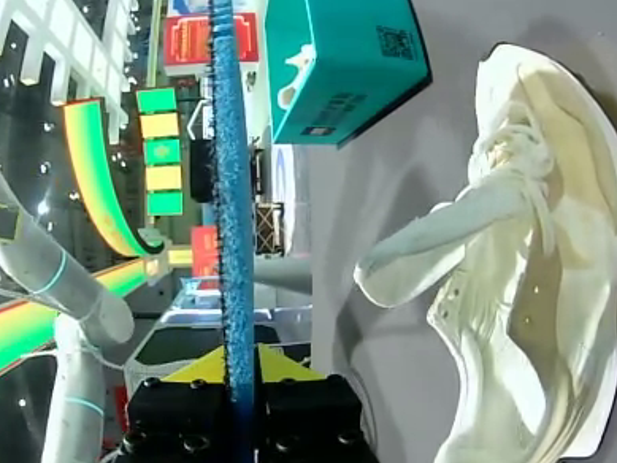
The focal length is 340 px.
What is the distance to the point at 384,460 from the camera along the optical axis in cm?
44.8

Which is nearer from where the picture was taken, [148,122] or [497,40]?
[497,40]

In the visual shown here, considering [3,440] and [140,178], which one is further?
[140,178]

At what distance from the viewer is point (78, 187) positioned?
603.4 centimetres

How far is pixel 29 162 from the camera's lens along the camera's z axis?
4.692m

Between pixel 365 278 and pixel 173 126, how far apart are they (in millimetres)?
7611

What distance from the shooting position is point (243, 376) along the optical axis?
0.280 ft

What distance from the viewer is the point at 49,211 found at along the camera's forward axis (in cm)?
547.1

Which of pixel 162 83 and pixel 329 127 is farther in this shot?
pixel 162 83

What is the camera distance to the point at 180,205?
7023mm

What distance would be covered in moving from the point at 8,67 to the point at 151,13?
13.433 feet

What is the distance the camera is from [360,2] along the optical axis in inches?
12.72

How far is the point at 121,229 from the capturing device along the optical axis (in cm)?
663.5

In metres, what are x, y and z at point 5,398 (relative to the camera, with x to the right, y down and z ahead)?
(-5.112, 3.103, 3.531)

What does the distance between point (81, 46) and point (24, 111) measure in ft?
7.660

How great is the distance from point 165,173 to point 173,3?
162.71 inches

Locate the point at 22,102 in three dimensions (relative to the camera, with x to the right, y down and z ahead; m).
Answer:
(-5.231, -2.495, 4.266)
